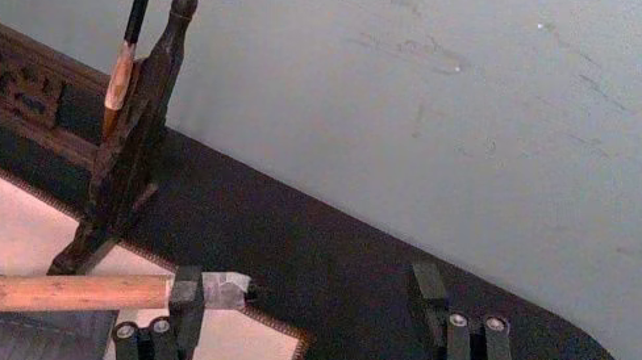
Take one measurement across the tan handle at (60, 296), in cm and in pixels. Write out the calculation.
Physical size ≈ 1.3 cm
Edge pixels: (60, 276), (60, 310)
Apparent size = 310 - 276 = 34 px
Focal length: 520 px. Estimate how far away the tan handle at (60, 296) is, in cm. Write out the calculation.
Depth = focal length × physical size / apparent size = 520 × 1.3 / 34 = 19.9 cm
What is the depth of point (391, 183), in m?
0.437
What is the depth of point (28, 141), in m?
0.374
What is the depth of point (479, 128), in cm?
40.2
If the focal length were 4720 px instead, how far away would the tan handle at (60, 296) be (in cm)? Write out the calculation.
Depth = focal length × physical size / apparent size = 4720 × 1.3 / 34 = 180.5 cm
